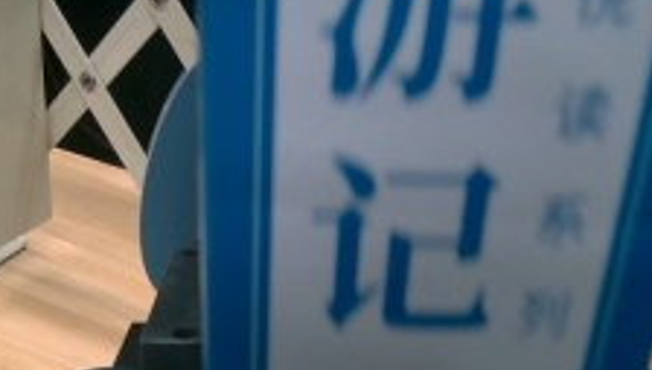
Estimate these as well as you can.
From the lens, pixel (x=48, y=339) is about 27.5 centimetres away.
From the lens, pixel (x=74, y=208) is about 37.6 centimetres away.
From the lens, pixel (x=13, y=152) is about 28.6 centimetres away.
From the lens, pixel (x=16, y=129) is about 28.3 centimetres away.
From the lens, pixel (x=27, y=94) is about 28.5 centimetres away.
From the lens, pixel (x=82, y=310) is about 29.7 centimetres away.
